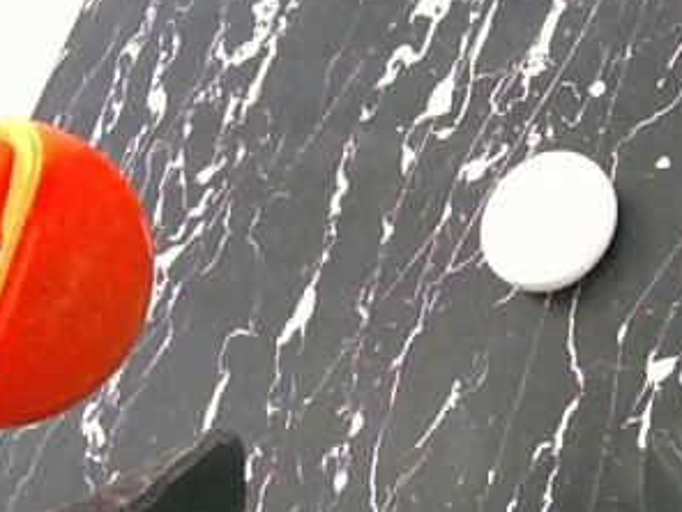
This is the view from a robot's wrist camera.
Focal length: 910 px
Q: Taking depth into account, what's the distance between the surface at column 167, row 176 and the surface at column 339, row 446? No need to be exact. Write numbers in words.
A: twenty-four centimetres
Q: Taking depth into account, what's the distance between the surface at column 678, row 132 and the surface at column 402, row 109? No need to be exact. Write numbers in words.
A: fourteen centimetres
Q: Taking depth into account, what's the distance between the surface at column 501, row 211 and the surface at column 259, row 425? No need to be exact. Write numbers in words.
A: fourteen centimetres
Q: From where this photo was taken, how far away is the surface at column 254, row 118? No need to be exact. Write numbers in words.
A: forty-nine centimetres
